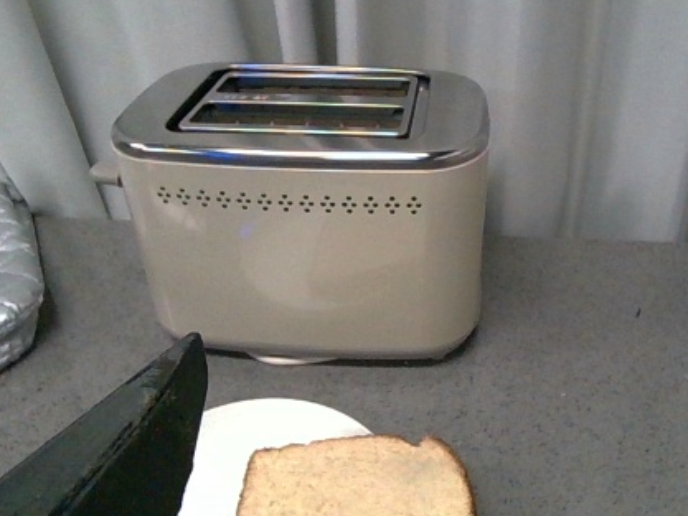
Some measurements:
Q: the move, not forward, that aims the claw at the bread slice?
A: That's 3.0 cm to the left and 25.6 cm down.
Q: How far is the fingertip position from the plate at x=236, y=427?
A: Around 37.6 cm to the plate.
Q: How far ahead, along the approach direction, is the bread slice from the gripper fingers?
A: Around 14.9 cm forward.
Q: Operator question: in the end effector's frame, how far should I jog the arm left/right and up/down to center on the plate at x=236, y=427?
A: The alignment correction needed for the plate at x=236, y=427 in the tool frame is 12.2 cm to the left and 27.6 cm down.
